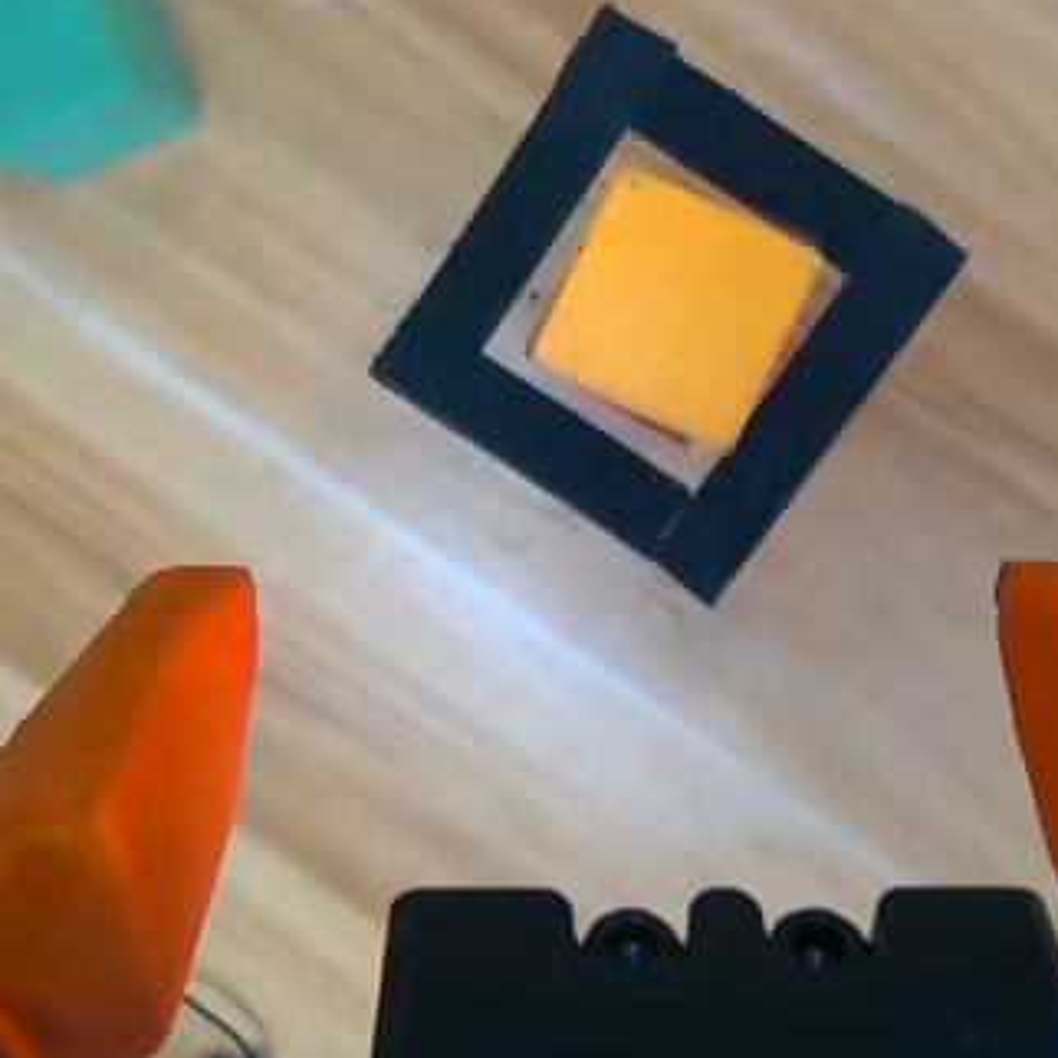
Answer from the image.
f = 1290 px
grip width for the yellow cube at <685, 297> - 4.0 centimetres
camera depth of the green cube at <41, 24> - 27.1 centimetres
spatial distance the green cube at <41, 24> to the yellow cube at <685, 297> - 15.5 centimetres
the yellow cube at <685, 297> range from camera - 22.6 centimetres
